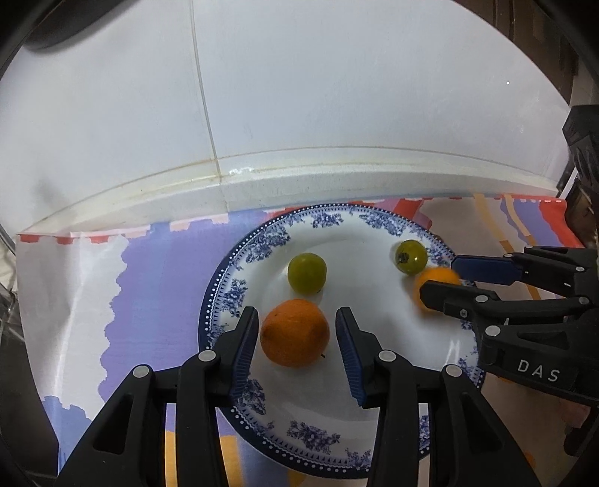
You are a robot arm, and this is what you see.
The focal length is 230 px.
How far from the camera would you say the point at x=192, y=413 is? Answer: roughly 48 millimetres
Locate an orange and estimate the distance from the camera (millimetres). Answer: x=295, y=332, 103 millimetres
